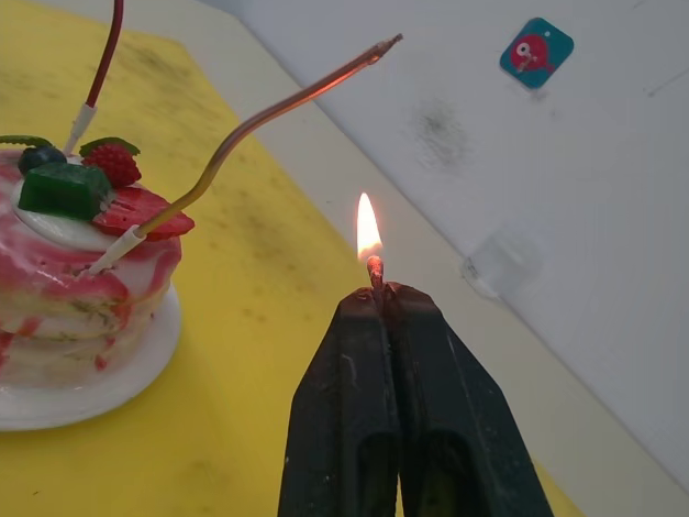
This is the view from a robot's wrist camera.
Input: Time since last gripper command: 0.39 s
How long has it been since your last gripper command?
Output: 0.39 s
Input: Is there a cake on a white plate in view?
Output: Yes, there is a cake on a white plate.
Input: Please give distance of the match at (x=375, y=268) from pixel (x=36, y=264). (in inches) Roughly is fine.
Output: 5 inches
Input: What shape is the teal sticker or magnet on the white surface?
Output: It is a square with rounded corners.
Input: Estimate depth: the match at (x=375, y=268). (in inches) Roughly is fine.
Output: 4 inches
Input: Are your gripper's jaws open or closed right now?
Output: The jaws are closed, with their tips pinched together.
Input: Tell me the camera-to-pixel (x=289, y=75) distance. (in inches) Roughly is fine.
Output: 30 inches
